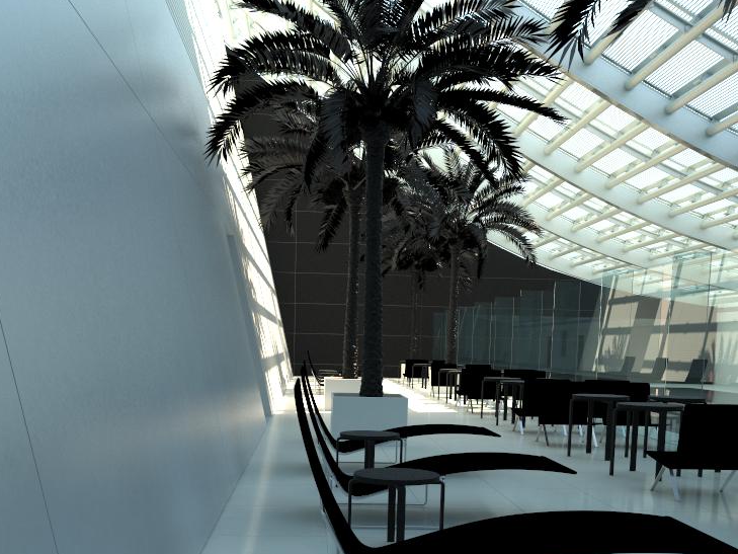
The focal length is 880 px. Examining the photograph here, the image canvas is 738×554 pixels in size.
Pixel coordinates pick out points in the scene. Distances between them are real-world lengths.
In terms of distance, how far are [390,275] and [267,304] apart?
1268cm

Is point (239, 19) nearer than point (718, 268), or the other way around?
point (718, 268)

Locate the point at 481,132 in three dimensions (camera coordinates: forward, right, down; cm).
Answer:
(1360, 164, -206)

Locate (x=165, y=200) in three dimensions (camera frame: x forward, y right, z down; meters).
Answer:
(7.57, -1.69, -0.62)

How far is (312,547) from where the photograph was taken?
557cm

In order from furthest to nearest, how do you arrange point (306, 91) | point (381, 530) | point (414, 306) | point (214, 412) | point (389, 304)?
point (389, 304), point (414, 306), point (306, 91), point (214, 412), point (381, 530)

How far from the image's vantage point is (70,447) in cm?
316

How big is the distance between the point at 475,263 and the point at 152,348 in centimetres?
3259

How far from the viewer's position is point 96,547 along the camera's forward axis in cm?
316

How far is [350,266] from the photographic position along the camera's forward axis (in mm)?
18136

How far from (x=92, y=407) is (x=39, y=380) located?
2.05 ft

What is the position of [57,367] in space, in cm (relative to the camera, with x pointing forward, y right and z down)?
(326, -116, 33)

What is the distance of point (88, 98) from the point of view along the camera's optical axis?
204 inches

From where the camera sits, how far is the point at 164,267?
6607 millimetres

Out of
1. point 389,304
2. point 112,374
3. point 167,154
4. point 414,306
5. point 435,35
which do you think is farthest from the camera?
point 389,304

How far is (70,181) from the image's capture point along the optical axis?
13.9ft

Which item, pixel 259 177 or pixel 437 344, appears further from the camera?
pixel 437 344

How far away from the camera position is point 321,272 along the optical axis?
121 feet

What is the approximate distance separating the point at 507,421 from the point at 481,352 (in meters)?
10.1

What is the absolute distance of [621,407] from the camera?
9.30m

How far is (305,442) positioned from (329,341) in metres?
33.2

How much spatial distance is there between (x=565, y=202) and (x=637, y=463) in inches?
784
